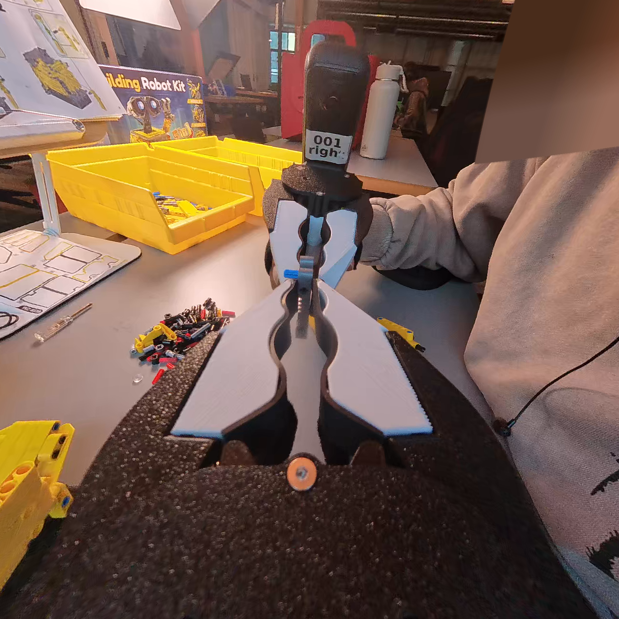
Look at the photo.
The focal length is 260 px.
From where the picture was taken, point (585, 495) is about 16.4 centimetres away.
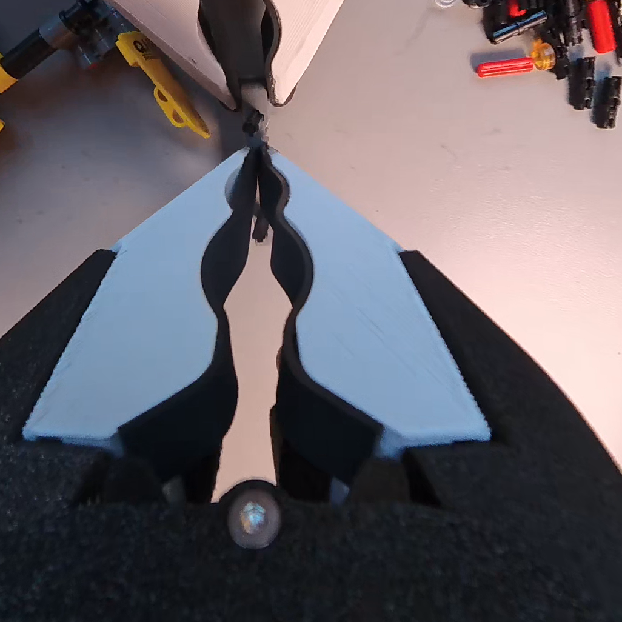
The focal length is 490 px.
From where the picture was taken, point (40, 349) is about 7.4 centimetres away.
